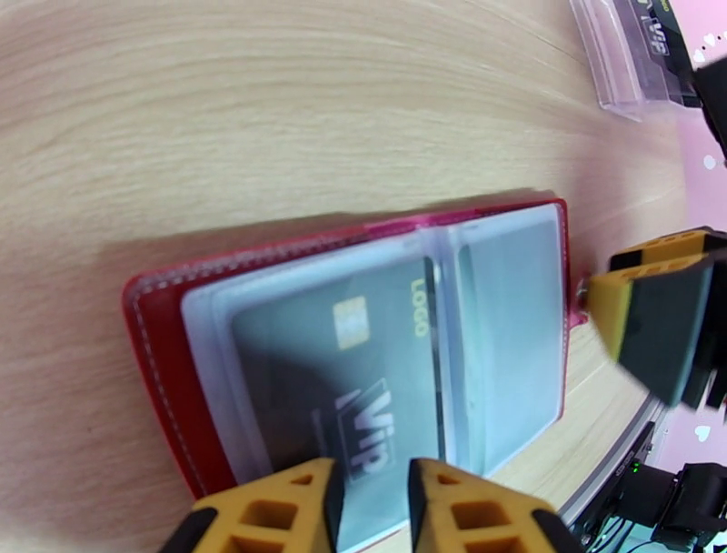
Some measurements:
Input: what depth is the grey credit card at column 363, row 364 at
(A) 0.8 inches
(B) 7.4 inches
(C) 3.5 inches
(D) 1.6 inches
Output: (C) 3.5 inches
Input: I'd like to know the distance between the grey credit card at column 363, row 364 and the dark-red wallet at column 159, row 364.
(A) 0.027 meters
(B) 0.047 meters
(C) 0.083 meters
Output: (B) 0.047 meters
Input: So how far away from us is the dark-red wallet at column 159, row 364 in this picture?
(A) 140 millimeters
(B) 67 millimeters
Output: (B) 67 millimeters
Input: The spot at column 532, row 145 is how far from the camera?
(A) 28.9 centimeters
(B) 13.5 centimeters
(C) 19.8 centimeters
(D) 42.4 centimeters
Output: (B) 13.5 centimeters
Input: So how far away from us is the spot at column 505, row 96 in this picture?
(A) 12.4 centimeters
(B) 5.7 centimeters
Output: (A) 12.4 centimeters
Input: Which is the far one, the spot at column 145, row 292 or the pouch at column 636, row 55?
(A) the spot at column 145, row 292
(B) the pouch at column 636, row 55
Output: (B) the pouch at column 636, row 55
